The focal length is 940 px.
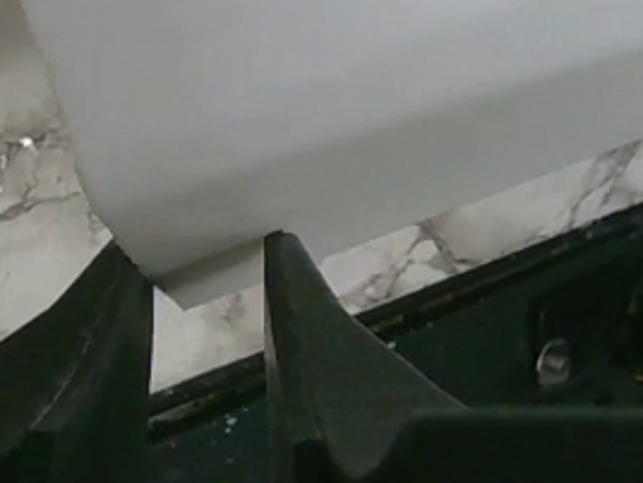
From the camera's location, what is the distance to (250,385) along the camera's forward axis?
380 mm

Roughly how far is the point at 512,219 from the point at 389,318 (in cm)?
8.9

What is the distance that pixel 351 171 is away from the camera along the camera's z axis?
0.488ft

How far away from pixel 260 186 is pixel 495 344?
35.3cm

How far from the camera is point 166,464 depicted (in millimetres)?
359

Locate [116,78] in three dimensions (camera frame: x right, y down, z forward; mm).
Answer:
(-28, -22, 123)

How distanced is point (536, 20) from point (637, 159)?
0.429m

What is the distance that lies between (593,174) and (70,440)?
46.6 cm

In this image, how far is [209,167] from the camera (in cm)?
13.7

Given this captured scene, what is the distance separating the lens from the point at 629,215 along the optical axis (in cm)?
54.3

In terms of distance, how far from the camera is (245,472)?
0.387m

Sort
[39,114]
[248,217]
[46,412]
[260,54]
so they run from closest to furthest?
[46,412] → [260,54] → [248,217] → [39,114]

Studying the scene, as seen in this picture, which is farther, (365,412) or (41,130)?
(41,130)

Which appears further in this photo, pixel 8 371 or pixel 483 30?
pixel 483 30

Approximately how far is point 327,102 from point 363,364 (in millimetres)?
52

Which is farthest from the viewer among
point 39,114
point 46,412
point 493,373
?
point 493,373

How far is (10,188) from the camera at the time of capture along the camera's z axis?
11.40 inches

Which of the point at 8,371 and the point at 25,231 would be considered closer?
the point at 8,371

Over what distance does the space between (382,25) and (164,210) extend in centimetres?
4.3

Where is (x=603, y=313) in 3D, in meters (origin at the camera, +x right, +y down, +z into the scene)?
(0.151, 0.037, 0.528)

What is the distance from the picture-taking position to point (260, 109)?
0.131 m

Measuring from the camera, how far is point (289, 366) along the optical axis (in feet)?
0.304

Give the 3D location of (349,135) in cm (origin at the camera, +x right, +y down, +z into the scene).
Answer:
(0.4, -1.6, 13.9)
